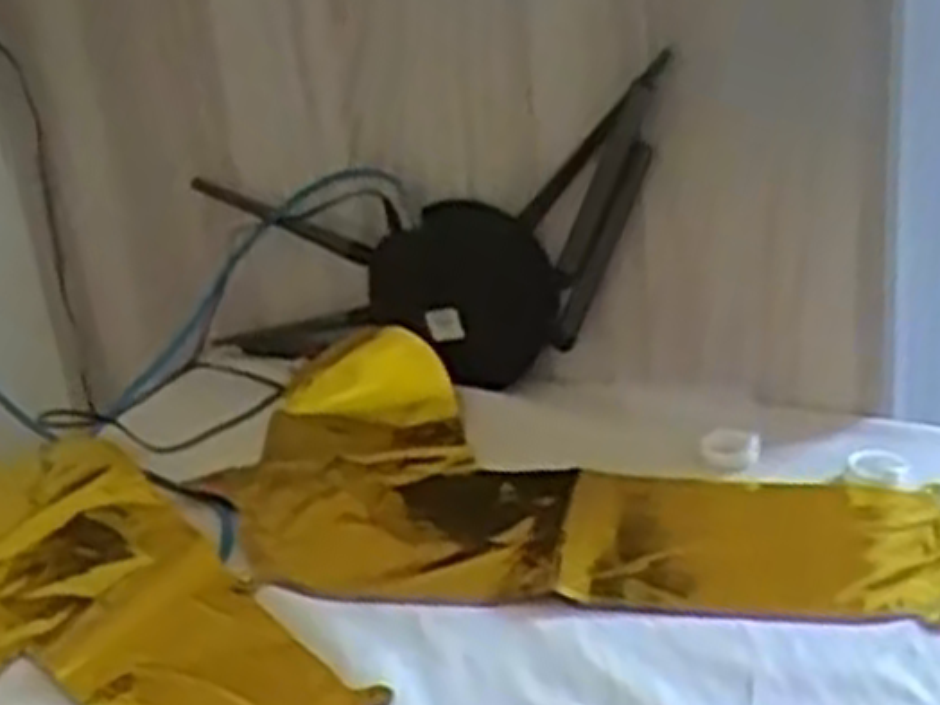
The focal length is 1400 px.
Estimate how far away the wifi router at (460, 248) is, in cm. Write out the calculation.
Endpoints: (192, 188), (671, 55)
Actual span: about 29.9 cm
Apparent span = sqrt((671 - 192)^2 + (188 - 55)^2) = 497 px
Distance = focal length * actual span / apparent span = 1400 * 29.9 / 497 = 84.2 cm
